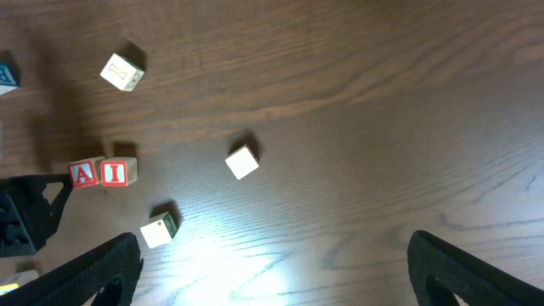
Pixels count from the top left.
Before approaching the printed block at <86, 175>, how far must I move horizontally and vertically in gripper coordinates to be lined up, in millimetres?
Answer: 217 mm left, then 88 mm down
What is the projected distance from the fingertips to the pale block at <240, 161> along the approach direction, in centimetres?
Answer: approximately 22.6 cm
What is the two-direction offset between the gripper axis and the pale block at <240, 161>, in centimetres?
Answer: 3.6 cm left, then 7.7 cm down
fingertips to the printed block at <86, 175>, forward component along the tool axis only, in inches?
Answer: approximately 8.2 in
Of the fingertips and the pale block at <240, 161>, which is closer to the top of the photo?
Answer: the pale block at <240, 161>
